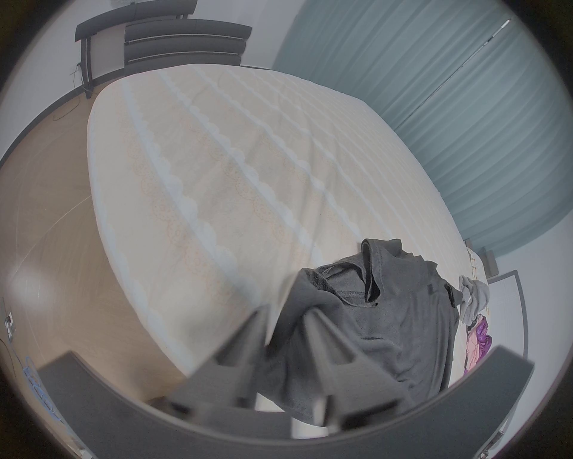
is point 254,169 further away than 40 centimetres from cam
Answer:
no
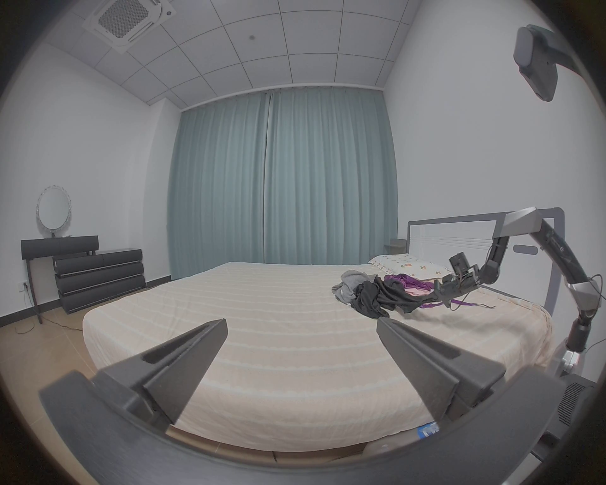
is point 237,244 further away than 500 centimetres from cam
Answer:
no
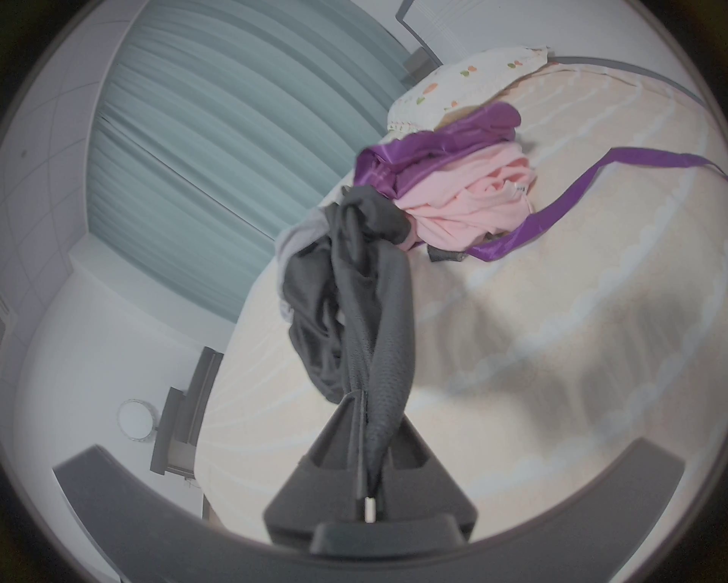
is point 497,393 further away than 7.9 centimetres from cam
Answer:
yes
